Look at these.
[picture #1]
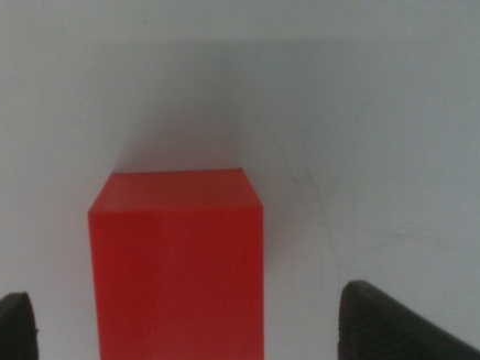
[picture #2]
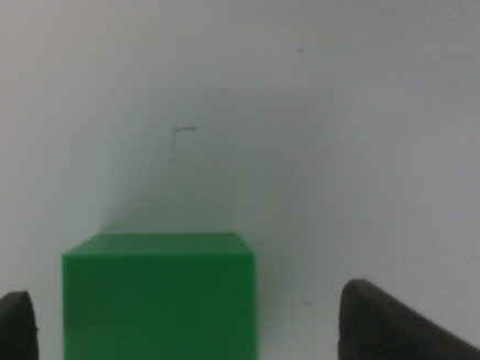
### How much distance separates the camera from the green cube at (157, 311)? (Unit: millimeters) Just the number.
137

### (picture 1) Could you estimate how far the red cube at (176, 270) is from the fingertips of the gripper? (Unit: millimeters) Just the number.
27

